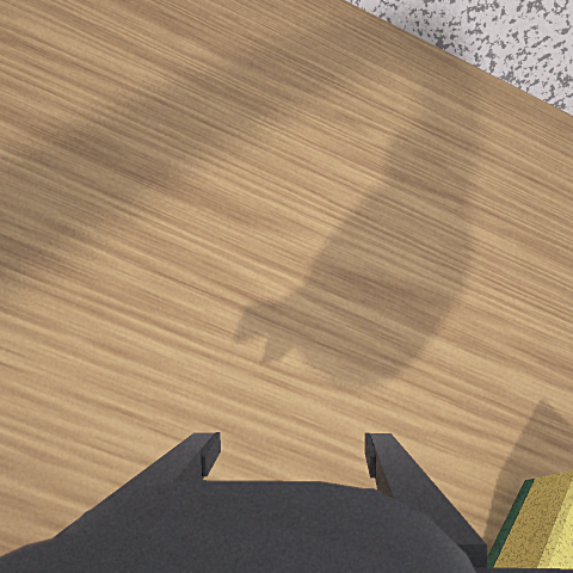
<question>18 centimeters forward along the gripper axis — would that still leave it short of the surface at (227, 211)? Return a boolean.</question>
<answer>False</answer>
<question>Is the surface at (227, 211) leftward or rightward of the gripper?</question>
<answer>Left.</answer>
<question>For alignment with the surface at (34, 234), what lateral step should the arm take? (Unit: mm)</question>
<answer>Left by 127 millimeters.</answer>
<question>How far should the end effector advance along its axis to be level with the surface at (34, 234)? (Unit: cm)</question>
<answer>Approximately 6.1 centimeters.</answer>
